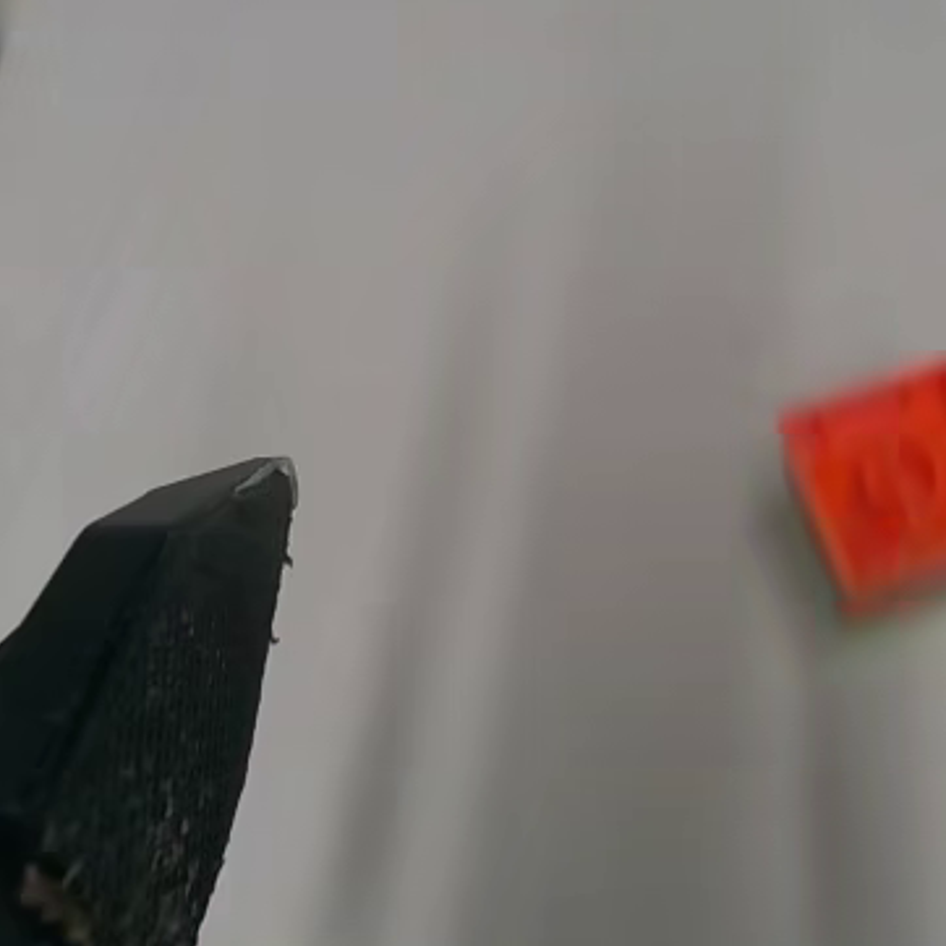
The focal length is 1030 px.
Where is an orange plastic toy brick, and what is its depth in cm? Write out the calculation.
Location: (892, 458)
Opposite edges: (867, 389), (943, 581)
Span in the image = sqrt((943 - 867)^2 + (581 - 389)^2) = 206 px
True span: about 3.3 cm
Depth = focal length * true span / span in the image = 1030 * 3.3 / 206 = 16.5 cm
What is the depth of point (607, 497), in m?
0.212
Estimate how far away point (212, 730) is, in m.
0.079
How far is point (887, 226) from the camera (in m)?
0.224
